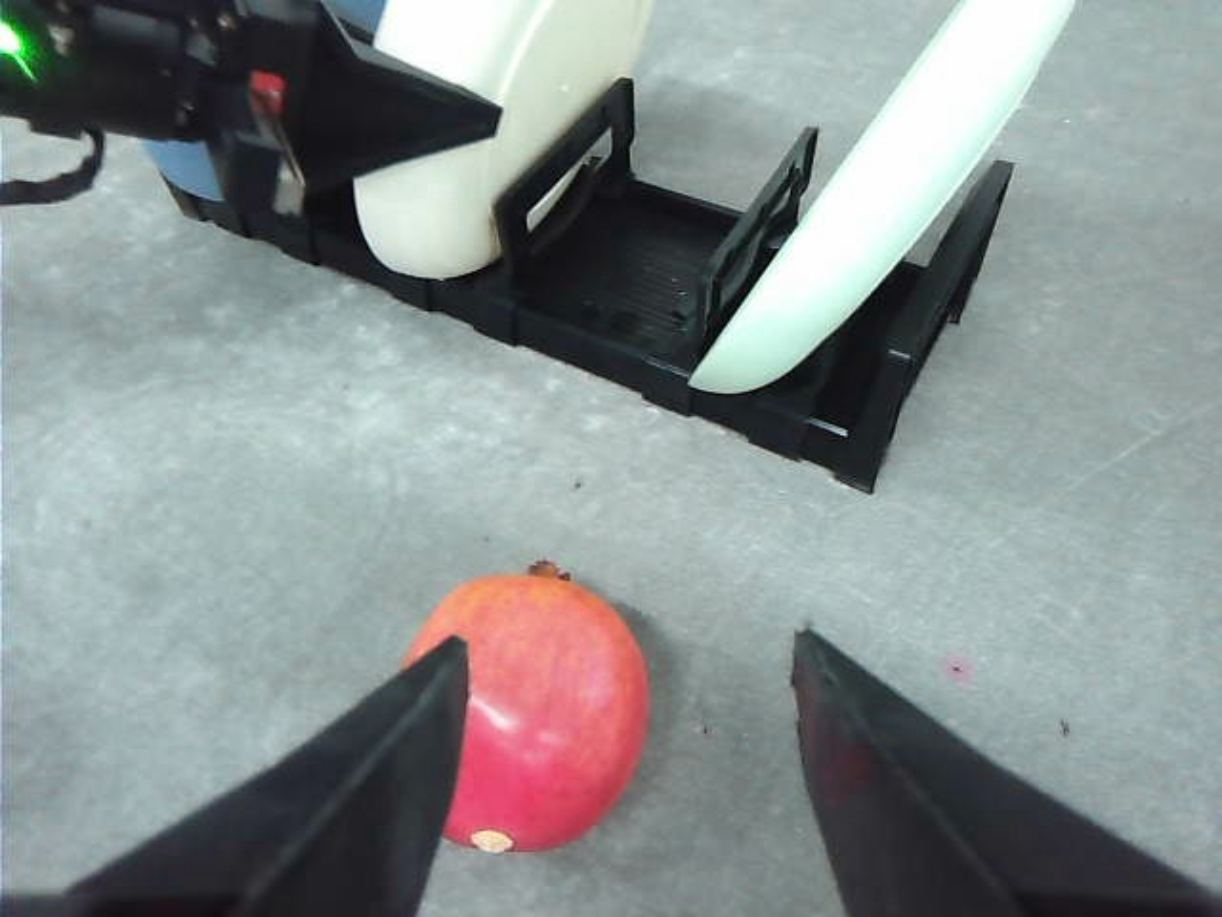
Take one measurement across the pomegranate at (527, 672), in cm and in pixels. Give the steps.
Real size ≈ 7.7 cm
Edge pixels: (503, 573), (568, 841)
Apparent size = √((568 − 503)² + (841 − 573)²) = 276 px
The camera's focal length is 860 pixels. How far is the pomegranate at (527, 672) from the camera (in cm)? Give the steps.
Depth = focal length × real size ÷ apparent size = 860 × 7.7 ÷ 276 = 24.0 cm
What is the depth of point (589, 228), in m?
0.439
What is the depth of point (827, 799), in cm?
10.7
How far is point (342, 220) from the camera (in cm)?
43.8
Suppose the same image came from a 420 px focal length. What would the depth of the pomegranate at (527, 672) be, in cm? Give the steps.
Depth = focal length × real size ÷ apparent size = 420 × 7.7 ÷ 276 = 11.7 cm
